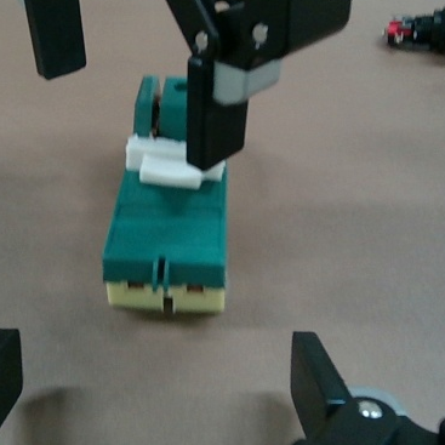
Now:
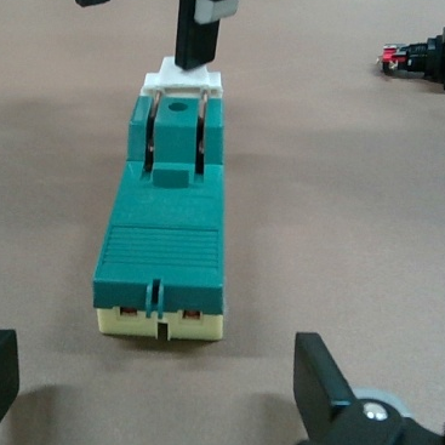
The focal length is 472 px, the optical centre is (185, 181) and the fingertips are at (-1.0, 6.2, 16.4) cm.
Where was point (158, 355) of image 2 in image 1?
[163, 326]
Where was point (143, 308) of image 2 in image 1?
[150, 282]
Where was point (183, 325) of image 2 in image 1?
[187, 298]
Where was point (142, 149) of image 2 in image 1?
[148, 129]
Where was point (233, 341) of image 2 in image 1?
[234, 313]
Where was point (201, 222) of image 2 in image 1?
[205, 201]
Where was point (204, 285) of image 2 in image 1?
[207, 262]
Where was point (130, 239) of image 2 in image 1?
[137, 218]
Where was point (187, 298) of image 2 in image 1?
[190, 275]
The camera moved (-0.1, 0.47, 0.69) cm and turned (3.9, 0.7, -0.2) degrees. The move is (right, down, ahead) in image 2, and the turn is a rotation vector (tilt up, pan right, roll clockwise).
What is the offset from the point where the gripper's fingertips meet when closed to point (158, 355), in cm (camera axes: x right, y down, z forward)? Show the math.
Same point in image 1: (163, 326)
Lens distortion: small
Corrected for the turn = (163, 326) rotated by (-3.9, -0.7, 0.2) degrees = (156, 362)
Shift in y = 362 − 355 = 7 px, too small to triangulate
Depth ≈ 16.2 cm
Right of the camera = (x − centre x) × depth ÷ focal length = (158 − 185) × 16.2 ÷ 472 = -0.9 cm
Down from the camera = (y − centre y) × depth ÷ focal length = (355 − 181) × 16.2 ÷ 472 = 6.0 cm
From the fingertips = (right, down, depth) − fingertips = (-0.9, 6.0, 16.2) − (-1.0, 6.2, 16.4) = (0.1, -0.2, -0.2) cm
Between the fingers? yes
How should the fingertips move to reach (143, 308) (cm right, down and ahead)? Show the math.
Same point in image 1: (150, 282)
Lens distortion: small
Corrected for the turn = (150, 282) rotated by (-3.9, -0.7, 0.2) degrees = (143, 316)
Shift in y = 316 − 308 = 8 px, too small to triangulate
Depth ≈ 15.7 cm
Right of the camera = (x − centre x) × depth ÷ focal length = (143 − 185) × 15.7 ÷ 472 = -1.4 cm
Down from the camera = (y − centre y) × depth ÷ focal length = (308 − 181) × 15.7 ÷ 472 = 4.2 cm
From the fingertips = (right, down, depth) − fingertips = (-1.4, 4.2, 15.7) − (-1.0, 6.2, 16.4) = (-0.4, -2.0, -0.7) cm
Between the fingers? no
